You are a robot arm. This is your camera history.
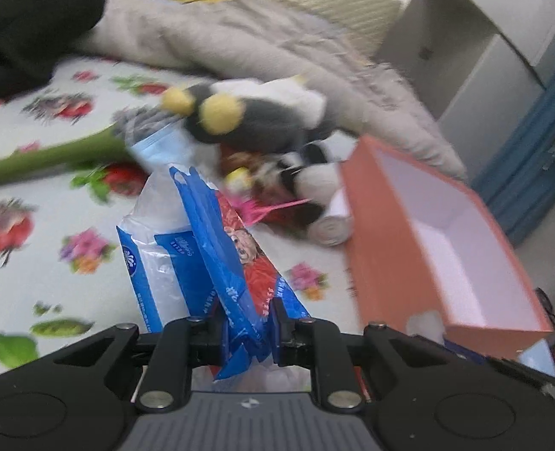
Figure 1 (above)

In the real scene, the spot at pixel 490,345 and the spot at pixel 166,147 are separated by 46.1 centimetres, point to point.
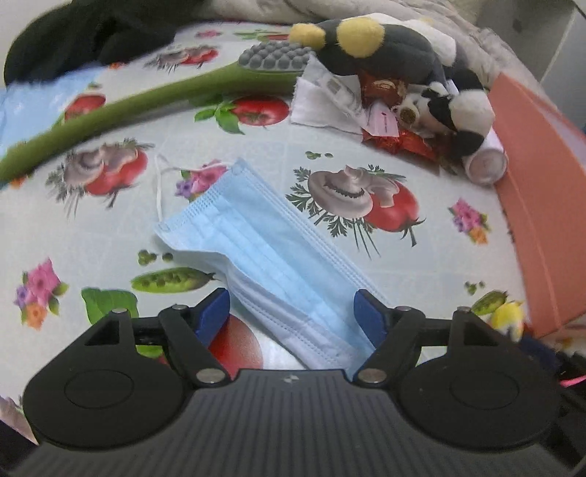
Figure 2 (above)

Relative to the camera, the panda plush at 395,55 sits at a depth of 24.7 centimetres.
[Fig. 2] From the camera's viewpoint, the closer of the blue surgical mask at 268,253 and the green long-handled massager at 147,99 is the blue surgical mask.
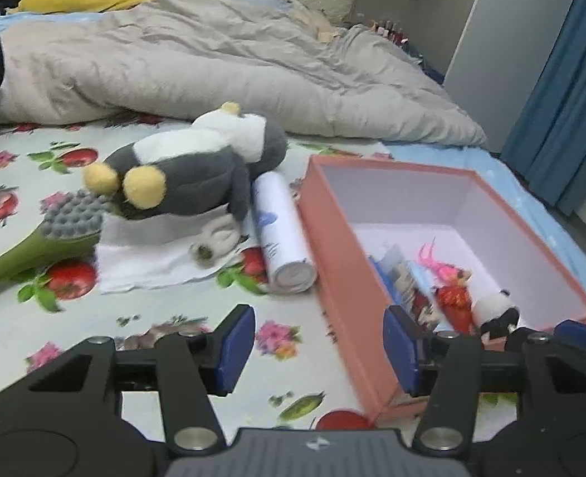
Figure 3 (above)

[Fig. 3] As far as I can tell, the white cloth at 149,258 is 49.6 centimetres from the camera.
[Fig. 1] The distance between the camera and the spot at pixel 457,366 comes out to 6.7 centimetres.
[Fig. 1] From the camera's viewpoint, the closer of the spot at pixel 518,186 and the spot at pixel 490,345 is the spot at pixel 490,345.
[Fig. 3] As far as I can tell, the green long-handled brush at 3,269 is 40.1 centimetres from the camera.
